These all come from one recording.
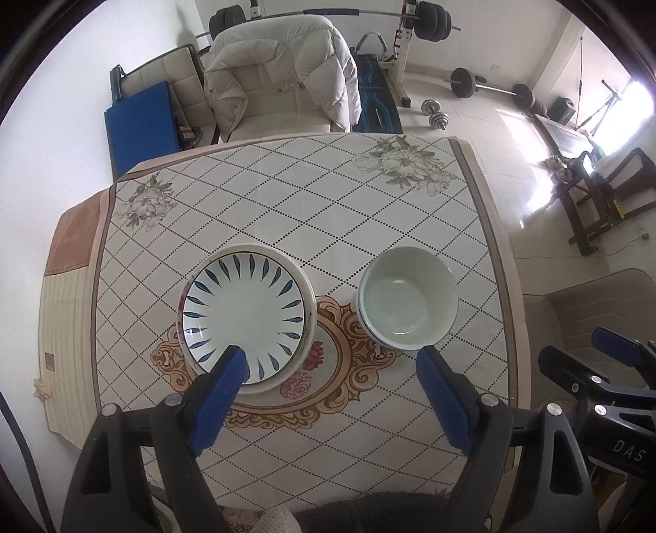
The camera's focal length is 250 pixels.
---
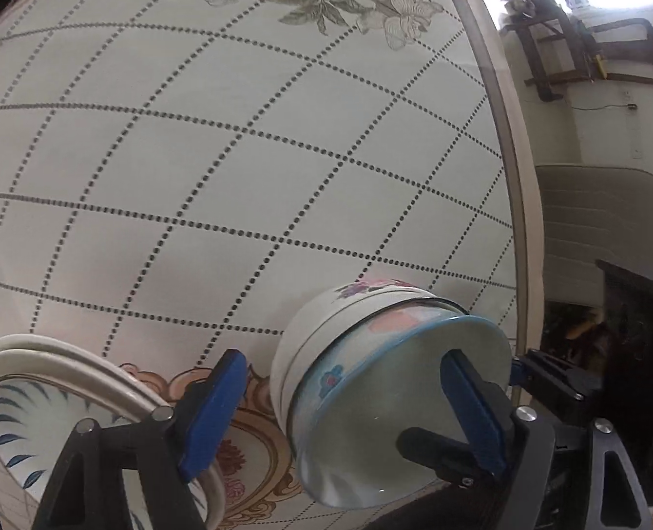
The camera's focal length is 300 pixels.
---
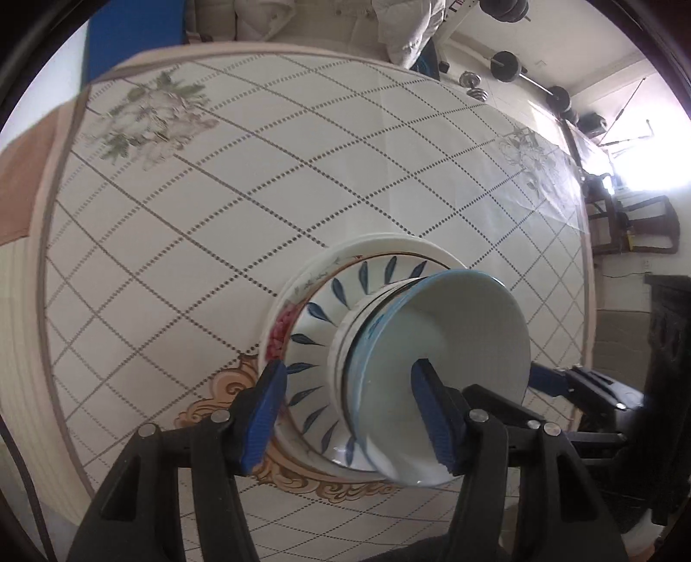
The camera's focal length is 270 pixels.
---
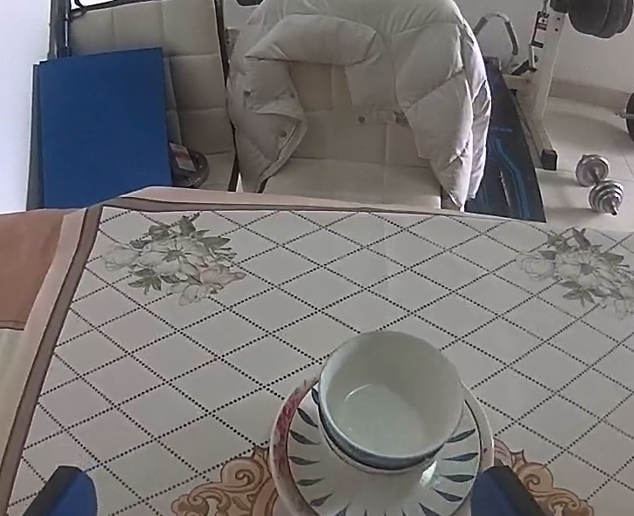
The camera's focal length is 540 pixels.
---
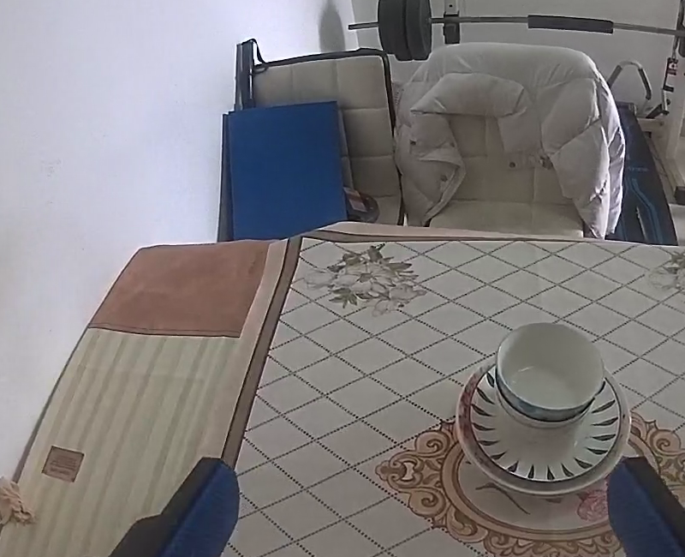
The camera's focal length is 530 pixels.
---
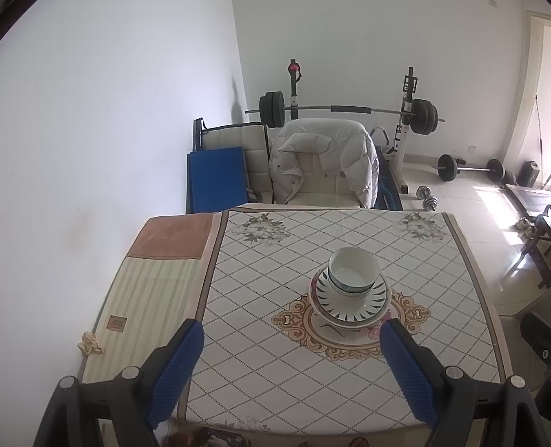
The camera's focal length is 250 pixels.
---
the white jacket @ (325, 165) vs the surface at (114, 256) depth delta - 22.3 in
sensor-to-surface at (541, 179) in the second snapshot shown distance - 23.8 in
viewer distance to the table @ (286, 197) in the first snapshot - 16.0 in
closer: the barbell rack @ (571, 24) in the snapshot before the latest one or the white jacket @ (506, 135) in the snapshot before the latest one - the white jacket
